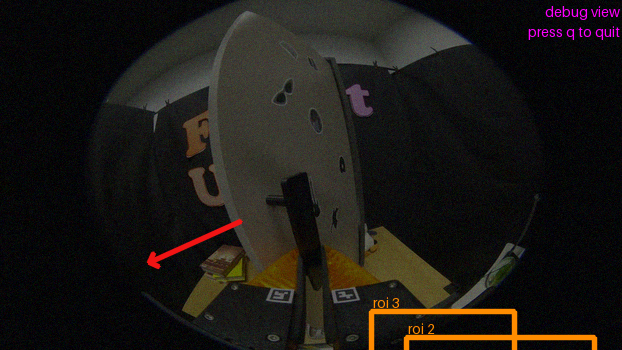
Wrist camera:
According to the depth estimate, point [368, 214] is 85.3 cm from the camera.
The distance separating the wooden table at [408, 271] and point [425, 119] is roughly 87.7 cm.
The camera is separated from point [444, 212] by 68.8 cm.
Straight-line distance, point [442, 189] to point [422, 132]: 39.6 cm.
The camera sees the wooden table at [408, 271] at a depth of 44.4 cm.
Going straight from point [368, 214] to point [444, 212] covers 48.1 cm.
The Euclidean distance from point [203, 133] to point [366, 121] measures 88.4 cm.
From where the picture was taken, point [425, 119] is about 67.5 cm away.
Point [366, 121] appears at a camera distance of 74.5 cm.
